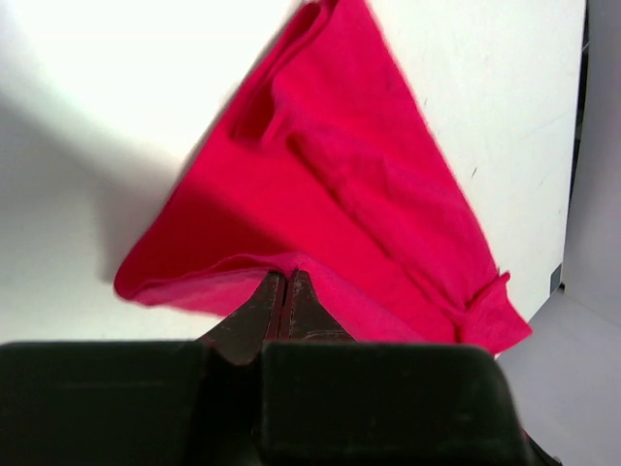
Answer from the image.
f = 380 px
<question>Check whether pixel <243, 347> lies at a greater depth than pixel <379, 47>.</question>
<answer>Nope</answer>
<question>Next, the distance between pixel <582, 116> and pixel <417, 64>.</question>
<answer>0.366 meters</answer>
<question>I need the depth offset of pixel <582, 116> relative to pixel <74, 160>, please.</question>
<answer>0.319 meters</answer>
